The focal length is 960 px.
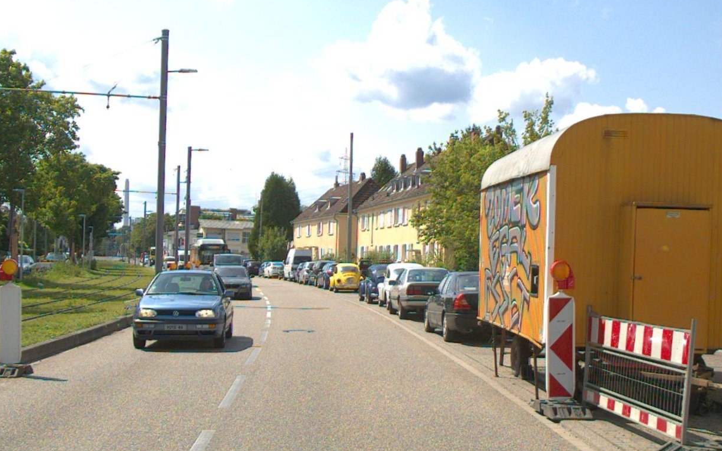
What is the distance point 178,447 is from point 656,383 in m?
5.06

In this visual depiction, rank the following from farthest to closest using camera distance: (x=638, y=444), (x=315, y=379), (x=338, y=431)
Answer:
(x=315, y=379) > (x=338, y=431) > (x=638, y=444)

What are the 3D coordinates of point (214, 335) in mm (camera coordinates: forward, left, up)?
(17752, 2724, -1942)

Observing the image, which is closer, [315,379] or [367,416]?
[367,416]

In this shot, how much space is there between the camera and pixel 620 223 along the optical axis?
33.6ft

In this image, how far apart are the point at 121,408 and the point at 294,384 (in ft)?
9.27

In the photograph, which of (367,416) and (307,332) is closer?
(367,416)

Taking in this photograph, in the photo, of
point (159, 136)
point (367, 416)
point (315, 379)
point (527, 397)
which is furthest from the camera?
point (159, 136)

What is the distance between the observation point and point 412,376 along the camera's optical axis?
1318 centimetres

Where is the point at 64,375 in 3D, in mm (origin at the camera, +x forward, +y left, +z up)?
(12981, 4028, -1946)

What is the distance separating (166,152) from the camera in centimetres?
3751

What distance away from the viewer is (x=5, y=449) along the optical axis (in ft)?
25.9

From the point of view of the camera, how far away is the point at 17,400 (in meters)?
10.6

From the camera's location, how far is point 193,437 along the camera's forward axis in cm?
853

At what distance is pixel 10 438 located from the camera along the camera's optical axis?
27.5 ft

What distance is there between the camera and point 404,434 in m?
8.69

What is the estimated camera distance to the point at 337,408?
1028 cm

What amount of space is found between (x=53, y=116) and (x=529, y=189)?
46.5m

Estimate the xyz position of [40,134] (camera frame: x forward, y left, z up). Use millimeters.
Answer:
(52094, 17346, 4690)

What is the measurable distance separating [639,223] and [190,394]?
17.7 feet

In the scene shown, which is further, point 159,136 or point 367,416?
point 159,136

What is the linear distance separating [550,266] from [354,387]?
3.14 meters

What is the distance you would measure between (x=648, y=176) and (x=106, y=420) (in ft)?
20.1
